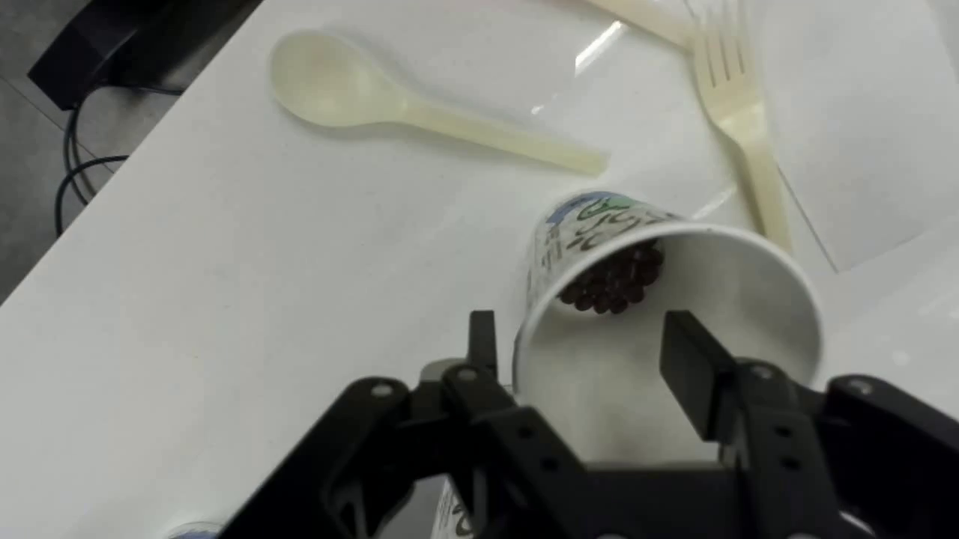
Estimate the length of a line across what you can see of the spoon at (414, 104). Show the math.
True size ≈ 15.1 cm
Edge pixels: (270, 64), (606, 158)
Apparent size = √((606 - 270)² + (158 - 64)²) = 349 px
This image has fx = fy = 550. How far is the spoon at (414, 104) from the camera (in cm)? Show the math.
Distance from the camera = focal length × true size / apparent size = 550 × 15.1 / 349 = 23.8 cm
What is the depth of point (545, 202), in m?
0.257
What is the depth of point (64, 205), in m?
1.153
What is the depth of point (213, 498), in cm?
31.3
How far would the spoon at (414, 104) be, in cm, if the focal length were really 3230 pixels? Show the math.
Distance from the camera = focal length × true size / apparent size = 3230 × 15.1 / 349 = 139.8 cm
